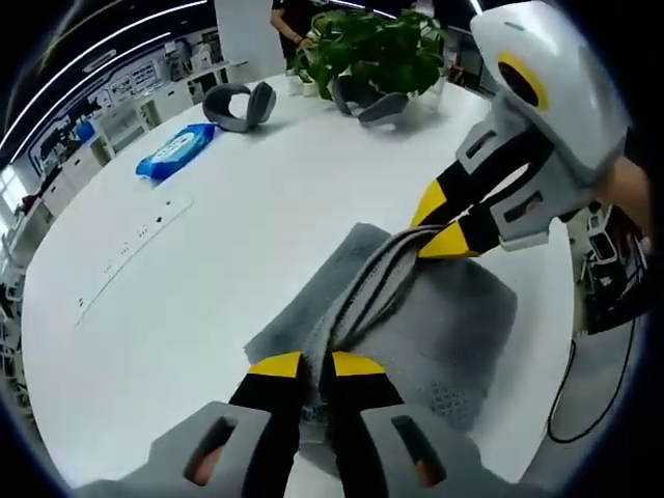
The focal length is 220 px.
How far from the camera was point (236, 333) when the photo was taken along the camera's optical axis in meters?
0.170

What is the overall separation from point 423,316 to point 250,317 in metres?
0.143

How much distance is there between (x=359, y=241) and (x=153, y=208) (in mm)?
317

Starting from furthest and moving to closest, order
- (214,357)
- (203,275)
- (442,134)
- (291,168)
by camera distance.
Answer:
(442,134)
(291,168)
(203,275)
(214,357)

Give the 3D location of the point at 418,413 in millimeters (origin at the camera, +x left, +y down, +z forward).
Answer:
(-29, 51, 51)

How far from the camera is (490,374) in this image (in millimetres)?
128

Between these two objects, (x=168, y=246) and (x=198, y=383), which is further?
(x=168, y=246)

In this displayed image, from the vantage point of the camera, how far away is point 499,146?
0.090 metres

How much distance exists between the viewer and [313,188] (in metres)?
0.271

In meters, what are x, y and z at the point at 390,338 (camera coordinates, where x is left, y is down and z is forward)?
(-0.046, 0.061, 0.142)

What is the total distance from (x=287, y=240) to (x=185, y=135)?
0.382 m

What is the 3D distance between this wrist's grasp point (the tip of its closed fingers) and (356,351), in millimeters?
31

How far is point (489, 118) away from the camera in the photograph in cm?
9.2

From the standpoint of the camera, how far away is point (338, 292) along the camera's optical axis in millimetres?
176

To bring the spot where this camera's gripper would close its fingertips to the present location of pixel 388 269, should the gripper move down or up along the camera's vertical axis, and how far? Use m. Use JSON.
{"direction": "up", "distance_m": 0.039}

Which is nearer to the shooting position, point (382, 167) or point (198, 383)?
point (198, 383)

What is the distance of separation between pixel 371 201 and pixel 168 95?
8.368 ft

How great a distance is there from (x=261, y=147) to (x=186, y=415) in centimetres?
38.8

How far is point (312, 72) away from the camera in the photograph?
0.380 meters

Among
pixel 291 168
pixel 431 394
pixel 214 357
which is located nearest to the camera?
pixel 431 394

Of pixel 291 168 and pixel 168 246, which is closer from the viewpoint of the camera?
pixel 168 246

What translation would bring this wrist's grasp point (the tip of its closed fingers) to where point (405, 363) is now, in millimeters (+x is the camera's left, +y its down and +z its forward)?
(-62, 32, 16)

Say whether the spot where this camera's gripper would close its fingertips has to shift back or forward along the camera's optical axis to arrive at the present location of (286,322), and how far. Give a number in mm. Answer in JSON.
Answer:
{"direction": "forward", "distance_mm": 38}

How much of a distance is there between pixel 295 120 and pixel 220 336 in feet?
1.387

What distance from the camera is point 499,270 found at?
0.659 feet

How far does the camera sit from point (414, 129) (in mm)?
391

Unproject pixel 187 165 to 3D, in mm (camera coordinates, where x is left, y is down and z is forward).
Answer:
(255, -161, 325)
